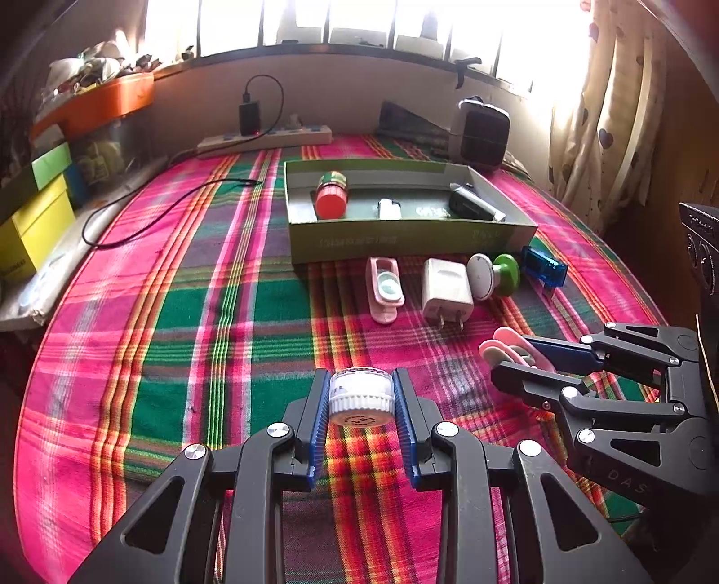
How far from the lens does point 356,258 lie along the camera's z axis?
0.695ft

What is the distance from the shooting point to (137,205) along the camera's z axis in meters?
0.270

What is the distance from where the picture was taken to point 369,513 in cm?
9.8

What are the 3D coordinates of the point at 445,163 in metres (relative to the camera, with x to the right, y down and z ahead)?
(0.112, -0.184, 0.313)

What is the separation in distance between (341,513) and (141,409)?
0.123 metres

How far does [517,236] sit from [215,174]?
0.400 meters

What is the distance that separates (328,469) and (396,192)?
11.46 inches

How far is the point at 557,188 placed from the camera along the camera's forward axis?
0.518 m

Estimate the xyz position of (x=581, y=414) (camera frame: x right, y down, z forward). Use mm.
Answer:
(93, 46, 81)

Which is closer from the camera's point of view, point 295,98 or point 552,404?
point 552,404

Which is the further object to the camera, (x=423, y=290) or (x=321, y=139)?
(x=321, y=139)

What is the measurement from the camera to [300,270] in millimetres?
201

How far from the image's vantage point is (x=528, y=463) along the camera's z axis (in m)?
0.056

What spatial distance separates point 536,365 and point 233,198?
1.074 feet

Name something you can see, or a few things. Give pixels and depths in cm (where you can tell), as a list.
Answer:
- red-lidded jar (330,197): 22.8 cm
- curtain (597,112)
- small white-capped jar (359,397): 9.9 cm
- green-and-white spool (494,276): 18.0 cm
- white charger (446,289): 17.3 cm
- orange tray (99,101)

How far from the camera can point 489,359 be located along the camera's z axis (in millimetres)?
145

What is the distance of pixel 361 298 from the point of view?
187 mm

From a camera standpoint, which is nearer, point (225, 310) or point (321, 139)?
point (225, 310)
